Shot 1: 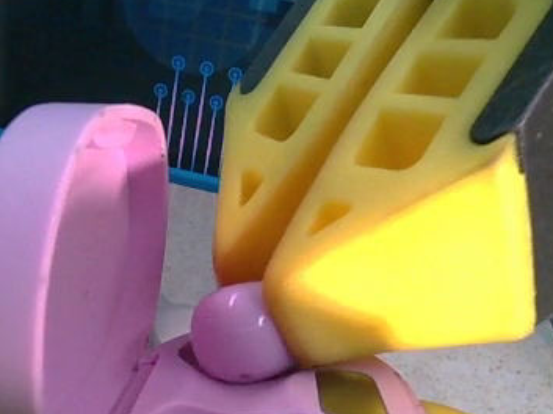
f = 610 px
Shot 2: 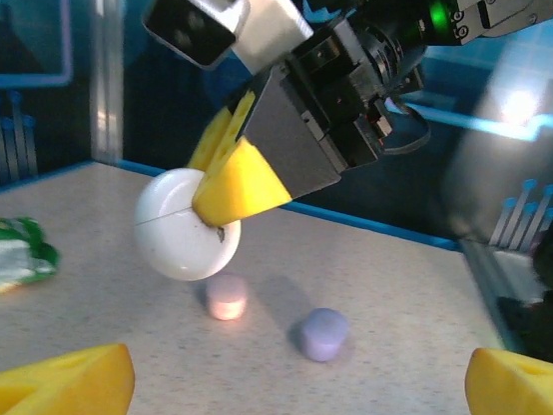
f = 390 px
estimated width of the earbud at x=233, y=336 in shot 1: 1.2 cm
